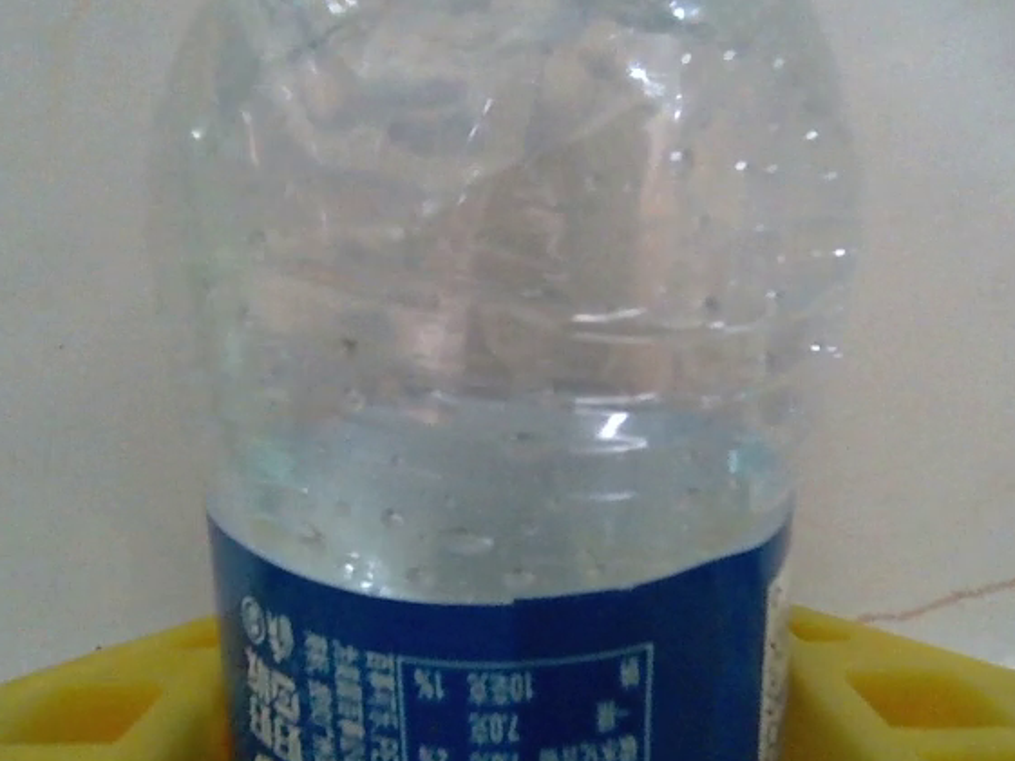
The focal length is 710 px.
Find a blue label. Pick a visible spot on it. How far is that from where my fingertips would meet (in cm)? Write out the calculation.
Where the fingertips would meet: at (508, 635), depth ≈ 9.4 cm
Blue label: at (630, 696), depth ≈ 5.8 cm
Forward = object depth − fingertip depth = 5.8 − 9.4 = -3.6 cm
Right of the fingertips ≈ 0.9 cm
Down from the fingertips ≈ -0.8 cm
Total distance = √(forward² + right² + down²) = √((-3.6)² + 0.9² + (-0.8)²) = 3.8 cm
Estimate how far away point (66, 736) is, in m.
0.068
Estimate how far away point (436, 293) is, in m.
0.097
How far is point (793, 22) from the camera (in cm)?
9.7
